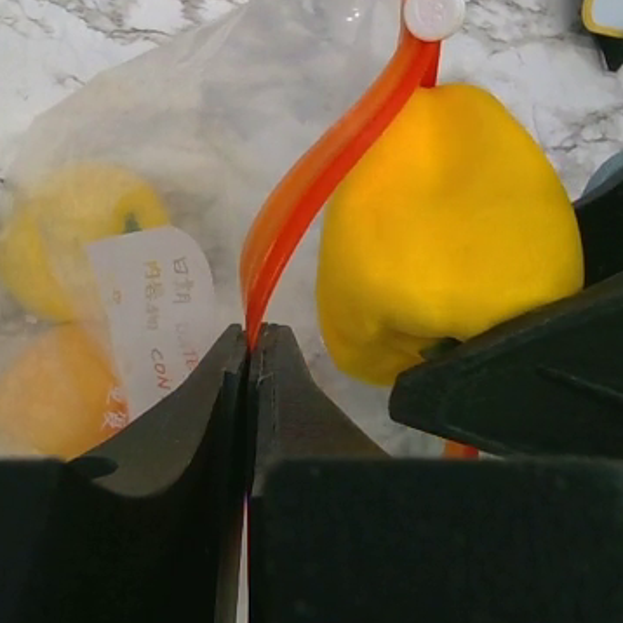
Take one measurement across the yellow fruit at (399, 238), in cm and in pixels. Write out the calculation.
Real size ≈ 6.3 cm
Edge pixels: (318, 279), (549, 165)
Apparent size = sqrt((549 - 318)^2 + (279 - 165)^2) = 258 px
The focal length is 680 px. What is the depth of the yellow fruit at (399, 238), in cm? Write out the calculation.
Depth = focal length * real size / apparent size = 680 * 6.3 / 258 = 16.6 cm
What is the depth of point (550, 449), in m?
0.16
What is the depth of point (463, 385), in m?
0.16
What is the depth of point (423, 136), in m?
0.17
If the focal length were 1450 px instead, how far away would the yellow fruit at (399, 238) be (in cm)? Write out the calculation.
Depth = focal length * real size / apparent size = 1450 * 6.3 / 258 = 35.4 cm
